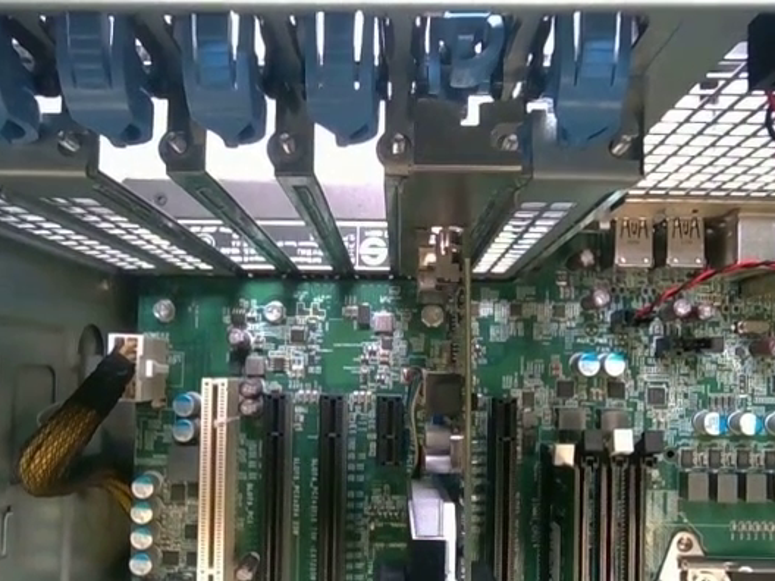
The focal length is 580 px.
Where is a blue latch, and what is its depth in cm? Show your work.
Pixel: (344, 66)
Edges: (304, 81), (376, 76)
Span in the image = √((376 − 304)² + (81 − 76)²) = 72 px
True span ≈ 1.2 cm
Distance = focal length × true span / span in the image = 580 × 1.2 / 72 = 9.7 cm
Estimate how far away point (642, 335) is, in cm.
21.3
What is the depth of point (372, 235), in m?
0.212
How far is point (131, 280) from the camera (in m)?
0.215
